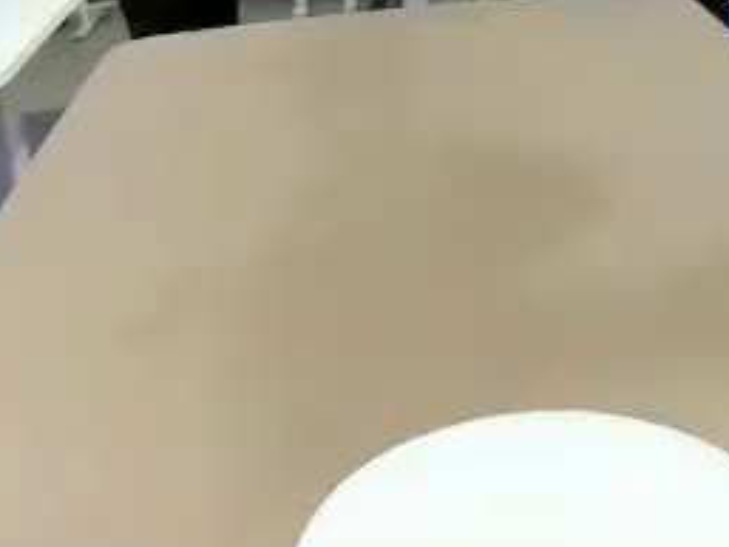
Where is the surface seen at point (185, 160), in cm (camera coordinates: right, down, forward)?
(-13.0, -8.0, 73.0)

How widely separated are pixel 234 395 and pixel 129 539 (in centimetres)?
9.8

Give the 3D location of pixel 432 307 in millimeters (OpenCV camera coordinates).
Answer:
(34, 17, 516)

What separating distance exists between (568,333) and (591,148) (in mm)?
225

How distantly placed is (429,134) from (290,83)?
0.603 ft

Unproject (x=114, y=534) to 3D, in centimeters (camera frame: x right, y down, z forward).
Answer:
(-10.2, 10.3, 39.7)

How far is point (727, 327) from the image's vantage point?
0.47 m

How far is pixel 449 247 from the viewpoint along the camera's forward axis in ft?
1.87

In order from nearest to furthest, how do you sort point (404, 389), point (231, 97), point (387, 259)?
point (404, 389), point (387, 259), point (231, 97)

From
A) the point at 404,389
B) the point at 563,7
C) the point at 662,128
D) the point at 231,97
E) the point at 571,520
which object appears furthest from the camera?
the point at 563,7

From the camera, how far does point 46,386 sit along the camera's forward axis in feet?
1.62

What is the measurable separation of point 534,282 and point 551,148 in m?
0.18

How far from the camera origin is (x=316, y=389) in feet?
1.54

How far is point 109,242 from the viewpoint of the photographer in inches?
24.68

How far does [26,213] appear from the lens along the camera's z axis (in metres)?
0.68

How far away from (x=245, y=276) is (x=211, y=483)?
0.563 ft

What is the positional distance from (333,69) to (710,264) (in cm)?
44.3

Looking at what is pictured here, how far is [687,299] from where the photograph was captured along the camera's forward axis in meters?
0.49

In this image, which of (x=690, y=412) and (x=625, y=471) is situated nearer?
(x=625, y=471)

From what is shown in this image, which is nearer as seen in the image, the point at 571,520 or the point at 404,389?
the point at 571,520

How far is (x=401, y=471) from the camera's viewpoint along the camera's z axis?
0.446ft

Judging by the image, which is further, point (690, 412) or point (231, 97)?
point (231, 97)

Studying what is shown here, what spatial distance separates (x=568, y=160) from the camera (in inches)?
25.75
